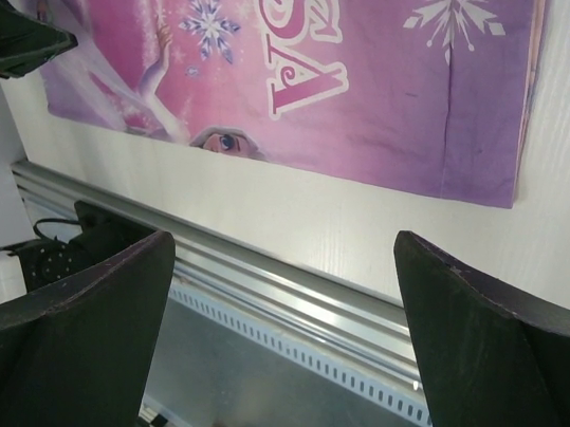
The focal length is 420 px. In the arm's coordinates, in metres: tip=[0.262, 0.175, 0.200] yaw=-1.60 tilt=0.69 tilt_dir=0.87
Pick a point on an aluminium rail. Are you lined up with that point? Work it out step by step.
Aluminium rail: at (305, 292)
Spot straight below the gripper: (430, 108)
Error right in the picture ≈ -0.104 m
Error up in the picture ≈ -0.227 m
Picture right, in the arm's axes = (cos(yaw), sin(yaw)) = (cos(-1.60), sin(-1.60)) = (-0.029, -1.000)
Picture up, in the arm's axes = (-sin(yaw), cos(yaw)) = (1.000, -0.029)
Move = error right × picture right + error up × picture up = -0.104 × (-0.029, -1.000) + (-0.227) × (1.000, -0.029) = (-0.224, 0.111) m
Goal = tip + move = (0.262, 0.175) + (-0.224, 0.111) = (0.038, 0.286) m
Distance to move = √((-0.224)² + 0.111²) = 0.250 m
Lined up (within 0.02 m)? 0.250 ≥ 0.02, so no
